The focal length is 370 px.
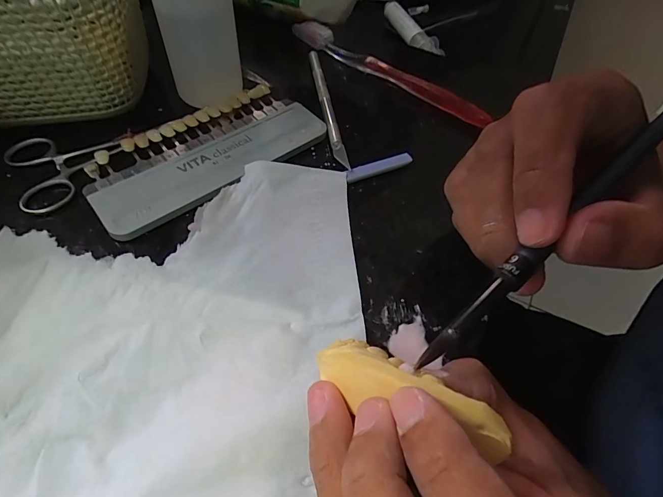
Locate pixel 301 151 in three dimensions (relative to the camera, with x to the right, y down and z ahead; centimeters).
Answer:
(-2.0, -6.3, 24.1)

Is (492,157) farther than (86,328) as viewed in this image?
No

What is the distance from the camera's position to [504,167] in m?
0.131

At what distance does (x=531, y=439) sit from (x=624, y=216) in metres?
0.076

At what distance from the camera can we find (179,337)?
0.157 m

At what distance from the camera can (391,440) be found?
93mm

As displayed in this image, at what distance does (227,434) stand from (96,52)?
0.220 m

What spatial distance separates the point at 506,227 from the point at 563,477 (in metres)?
0.079

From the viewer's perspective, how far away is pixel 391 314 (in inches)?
7.10

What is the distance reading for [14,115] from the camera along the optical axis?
225 millimetres

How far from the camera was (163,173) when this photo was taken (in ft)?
0.703

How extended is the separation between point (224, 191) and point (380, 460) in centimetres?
16.0

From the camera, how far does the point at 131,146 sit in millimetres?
224

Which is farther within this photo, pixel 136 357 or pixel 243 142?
pixel 243 142

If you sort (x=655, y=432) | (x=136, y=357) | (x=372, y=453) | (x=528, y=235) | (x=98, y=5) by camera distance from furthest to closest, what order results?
(x=655, y=432) → (x=98, y=5) → (x=136, y=357) → (x=528, y=235) → (x=372, y=453)

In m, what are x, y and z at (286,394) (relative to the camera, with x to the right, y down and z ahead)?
(-0.018, 0.057, 0.144)

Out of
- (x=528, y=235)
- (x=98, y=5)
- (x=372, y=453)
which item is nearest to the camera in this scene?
(x=372, y=453)

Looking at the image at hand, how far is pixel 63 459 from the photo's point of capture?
0.424 ft

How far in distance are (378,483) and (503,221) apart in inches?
3.58

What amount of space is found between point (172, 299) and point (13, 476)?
81 millimetres

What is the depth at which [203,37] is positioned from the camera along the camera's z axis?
245 millimetres

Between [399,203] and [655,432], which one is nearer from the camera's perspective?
[399,203]

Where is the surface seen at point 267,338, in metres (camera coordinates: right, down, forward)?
(-0.028, 0.039, 0.162)
